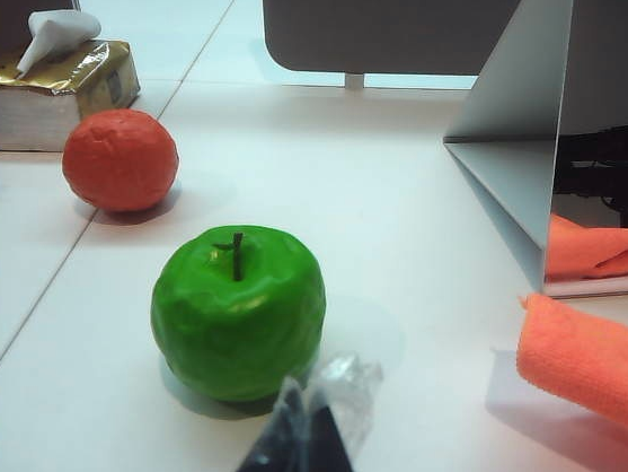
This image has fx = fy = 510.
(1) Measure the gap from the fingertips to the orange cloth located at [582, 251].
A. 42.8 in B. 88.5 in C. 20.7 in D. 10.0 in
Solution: D. 10.0 in
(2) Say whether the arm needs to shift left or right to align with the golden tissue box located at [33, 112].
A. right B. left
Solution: B. left
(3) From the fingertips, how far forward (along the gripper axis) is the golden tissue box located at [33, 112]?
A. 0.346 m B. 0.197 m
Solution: A. 0.346 m
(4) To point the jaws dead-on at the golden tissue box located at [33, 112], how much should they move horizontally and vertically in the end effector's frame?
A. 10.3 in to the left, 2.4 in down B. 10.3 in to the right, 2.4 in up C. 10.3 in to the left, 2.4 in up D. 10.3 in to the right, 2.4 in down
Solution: A. 10.3 in to the left, 2.4 in down
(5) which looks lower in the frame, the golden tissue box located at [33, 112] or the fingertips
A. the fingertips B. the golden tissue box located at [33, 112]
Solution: A. the fingertips
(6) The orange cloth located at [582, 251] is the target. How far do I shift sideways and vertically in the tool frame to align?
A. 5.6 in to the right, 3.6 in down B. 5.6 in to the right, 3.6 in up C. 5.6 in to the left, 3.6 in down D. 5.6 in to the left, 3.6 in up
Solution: A. 5.6 in to the right, 3.6 in down
